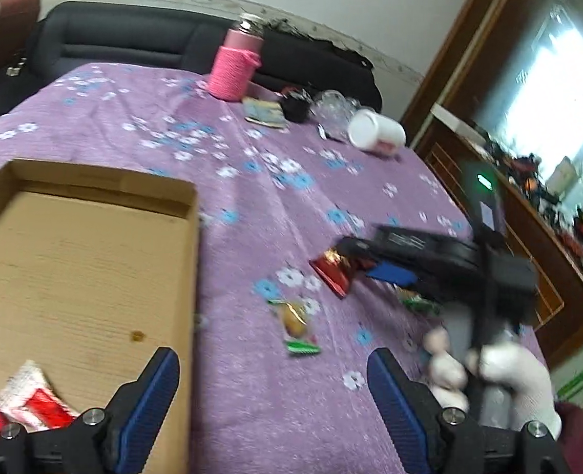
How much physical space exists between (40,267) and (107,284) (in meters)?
0.062

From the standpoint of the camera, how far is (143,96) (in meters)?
0.483

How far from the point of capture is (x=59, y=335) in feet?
0.531

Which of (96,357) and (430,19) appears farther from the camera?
(430,19)

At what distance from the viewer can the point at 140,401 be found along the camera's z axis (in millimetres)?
76

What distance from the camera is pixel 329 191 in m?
0.453

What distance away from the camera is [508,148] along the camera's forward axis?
4.064 feet

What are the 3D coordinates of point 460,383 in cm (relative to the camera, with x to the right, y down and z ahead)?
(11.6, 9.5, 17.3)

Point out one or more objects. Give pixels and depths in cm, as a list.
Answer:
- cardboard box (193, 240): 23.5 cm

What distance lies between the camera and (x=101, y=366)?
16.2 cm

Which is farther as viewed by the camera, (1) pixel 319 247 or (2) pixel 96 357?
(1) pixel 319 247

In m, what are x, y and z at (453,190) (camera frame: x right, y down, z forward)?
(0.715, -0.218, 1.252)

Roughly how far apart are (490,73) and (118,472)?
1.849 metres

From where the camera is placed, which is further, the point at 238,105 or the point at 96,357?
the point at 238,105

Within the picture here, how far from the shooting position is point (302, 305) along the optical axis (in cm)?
27.8

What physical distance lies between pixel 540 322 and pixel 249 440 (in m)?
1.047

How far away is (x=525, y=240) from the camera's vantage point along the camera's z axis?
89.4 centimetres

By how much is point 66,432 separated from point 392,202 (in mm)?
533
